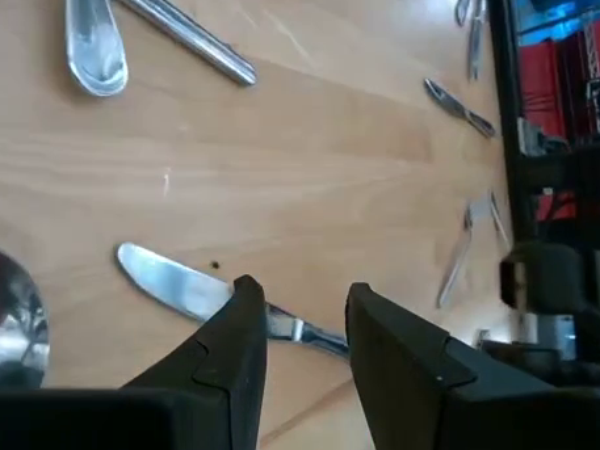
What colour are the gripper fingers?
Black
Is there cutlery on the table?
Yes, there are several pieces of cutlery on the table.
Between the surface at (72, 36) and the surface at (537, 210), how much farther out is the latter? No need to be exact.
491 mm
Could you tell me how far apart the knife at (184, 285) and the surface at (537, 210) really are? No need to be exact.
599 mm
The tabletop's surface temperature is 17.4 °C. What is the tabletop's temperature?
The tabletop's surface temperature is 17.4 °C.
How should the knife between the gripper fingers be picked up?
Grip it firmly by the handle and keep the blade pointed away from people.
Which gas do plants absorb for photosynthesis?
Carbon dioxide
